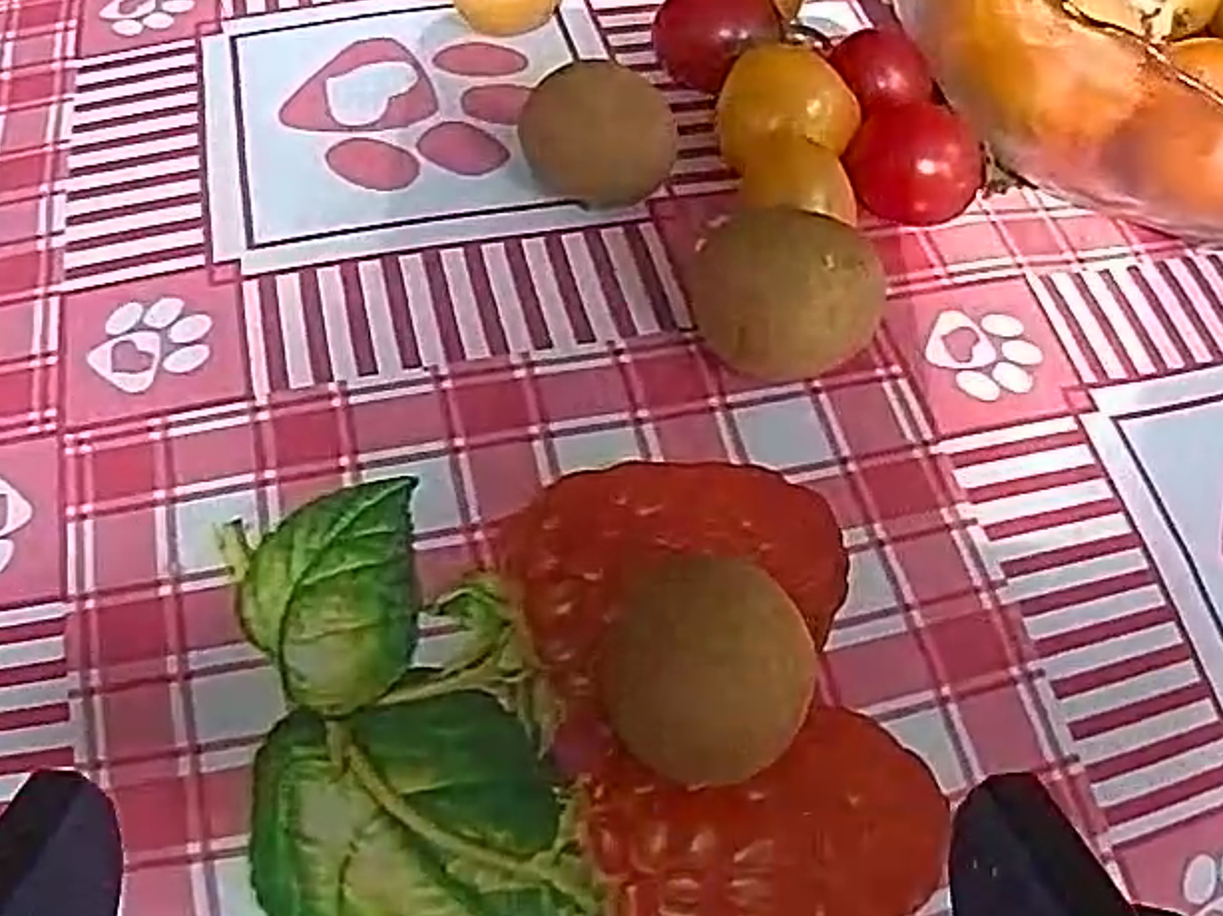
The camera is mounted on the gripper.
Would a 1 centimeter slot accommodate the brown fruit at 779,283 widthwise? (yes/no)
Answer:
No
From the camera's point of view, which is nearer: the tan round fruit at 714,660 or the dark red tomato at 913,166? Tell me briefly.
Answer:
The nearer one is the tan round fruit.
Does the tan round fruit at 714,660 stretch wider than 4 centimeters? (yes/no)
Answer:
No
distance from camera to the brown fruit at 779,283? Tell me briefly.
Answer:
The brown fruit at 779,283 sits about 16.6 centimeters away.
